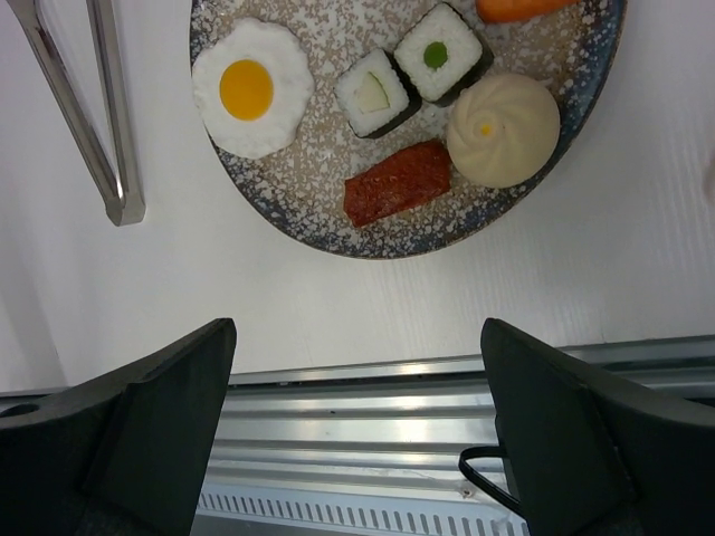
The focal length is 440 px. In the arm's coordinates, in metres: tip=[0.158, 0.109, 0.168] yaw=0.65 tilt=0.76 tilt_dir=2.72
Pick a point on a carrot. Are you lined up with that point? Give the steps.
Carrot: at (495, 16)
Going straight down, the gripper lands at: (458, 254)
Gap right in the picture ≈ 0.020 m
Gap up in the picture ≈ 0.134 m
Picture right, in the arm's axes = (cos(yaw), sin(yaw)) = (cos(0.65), sin(0.65)) = (0.796, 0.605)
Picture up, in the arm's axes = (-sin(yaw), cos(yaw)) = (-0.605, 0.796)
Move = gap right × picture right + gap up × picture up = 0.020 × (0.796, 0.605) + 0.134 × (-0.605, 0.796) = (-0.065, 0.119) m
New position = tip + move = (0.158, 0.109) + (-0.065, 0.119) = (0.093, 0.228) m
Distance to move = √((-0.065)² + 0.119²) = 0.136 m
Lined up (within 0.02 m)? 0.136 ≥ 0.02, so no
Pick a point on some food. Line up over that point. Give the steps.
Food: at (254, 86)
Going straight down, the gripper lands at: (458, 254)
Gap right in the picture ≈ -0.139 m
Gap up in the picture ≈ 0.112 m
Picture right, in the arm's axes = (cos(yaw), sin(yaw)) = (cos(0.65), sin(0.65)) = (0.796, 0.605)
Picture up, in the arm's axes = (-sin(yaw), cos(yaw)) = (-0.605, 0.796)
Move = gap right × picture right + gap up × picture up = -0.139 × (0.796, 0.605) + 0.112 × (-0.605, 0.796) = (-0.178, 0.005) m
New position = tip + move = (0.158, 0.109) + (-0.178, 0.005) = (-0.020, 0.114) m
Distance to move = √((-0.178)² + 0.005²) = 0.178 m
Lined up already (within 0.02 m)? 0.178 ≥ 0.02, so no
